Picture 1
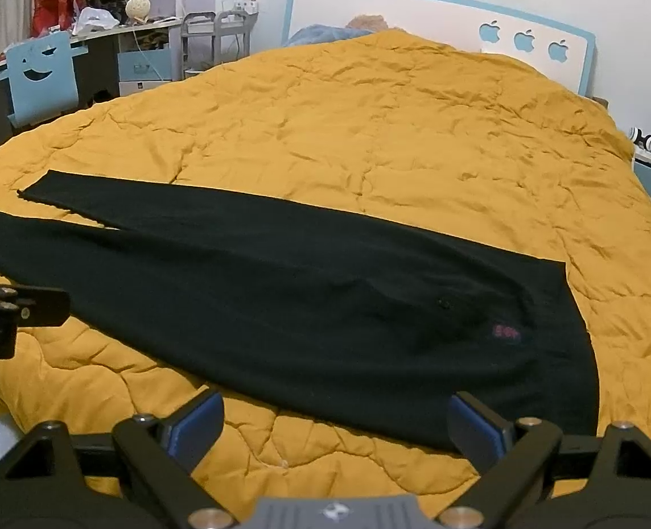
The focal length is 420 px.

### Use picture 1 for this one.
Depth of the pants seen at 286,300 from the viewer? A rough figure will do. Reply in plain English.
Roughly 0.41 m from the viewpoint.

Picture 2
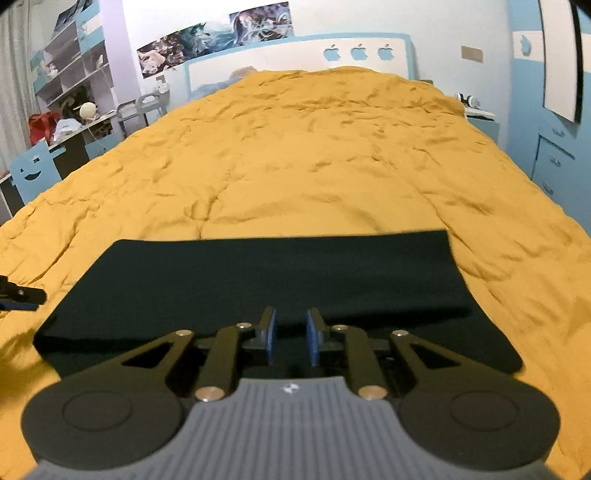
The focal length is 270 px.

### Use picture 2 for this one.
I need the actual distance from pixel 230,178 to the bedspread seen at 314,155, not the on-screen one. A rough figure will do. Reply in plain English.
~0.18 m

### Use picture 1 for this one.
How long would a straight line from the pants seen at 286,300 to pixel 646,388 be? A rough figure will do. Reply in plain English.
The distance is about 0.40 m.

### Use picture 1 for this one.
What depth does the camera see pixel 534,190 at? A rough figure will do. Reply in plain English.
0.79 m.

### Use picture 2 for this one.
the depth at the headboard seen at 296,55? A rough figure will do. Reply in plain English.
Looks like 1.43 m.

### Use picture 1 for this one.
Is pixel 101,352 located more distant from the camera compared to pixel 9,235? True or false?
False.

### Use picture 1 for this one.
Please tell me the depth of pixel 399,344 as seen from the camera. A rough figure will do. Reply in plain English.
Its depth is about 0.38 m.

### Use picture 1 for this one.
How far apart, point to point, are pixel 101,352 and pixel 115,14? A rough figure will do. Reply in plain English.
About 2.57 m apart.

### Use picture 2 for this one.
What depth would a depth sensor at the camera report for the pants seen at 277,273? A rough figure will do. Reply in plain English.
Maybe 0.27 m.

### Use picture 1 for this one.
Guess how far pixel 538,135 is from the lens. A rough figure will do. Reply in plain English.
Pixel 538,135 sits about 1.14 m away.

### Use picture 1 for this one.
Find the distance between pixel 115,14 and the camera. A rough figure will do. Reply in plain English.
2.02 m or so.

